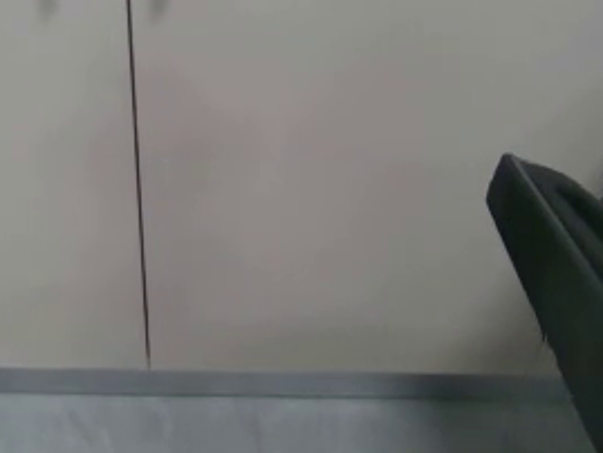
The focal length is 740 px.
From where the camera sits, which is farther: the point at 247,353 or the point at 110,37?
the point at 247,353

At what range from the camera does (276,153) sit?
0.563m

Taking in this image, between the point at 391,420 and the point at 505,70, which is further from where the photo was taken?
the point at 391,420

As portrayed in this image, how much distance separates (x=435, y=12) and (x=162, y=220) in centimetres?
25.9

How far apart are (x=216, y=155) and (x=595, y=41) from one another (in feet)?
0.886

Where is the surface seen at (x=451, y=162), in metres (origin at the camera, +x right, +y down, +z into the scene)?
(0.111, -0.049, 0.587)

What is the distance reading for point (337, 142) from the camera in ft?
1.848

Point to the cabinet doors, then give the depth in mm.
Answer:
[117,70], 500 mm

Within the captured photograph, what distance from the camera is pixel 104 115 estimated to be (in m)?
0.522

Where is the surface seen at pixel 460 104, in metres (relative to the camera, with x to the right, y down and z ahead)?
(0.111, -0.088, 0.553)

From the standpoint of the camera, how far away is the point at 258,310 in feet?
2.230

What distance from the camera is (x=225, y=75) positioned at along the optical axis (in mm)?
513

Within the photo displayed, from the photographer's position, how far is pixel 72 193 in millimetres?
566

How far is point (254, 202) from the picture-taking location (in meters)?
0.593

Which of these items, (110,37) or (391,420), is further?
(391,420)

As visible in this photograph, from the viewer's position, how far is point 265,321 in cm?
69.0

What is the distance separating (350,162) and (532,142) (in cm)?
13.3

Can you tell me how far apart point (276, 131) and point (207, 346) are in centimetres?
25.3
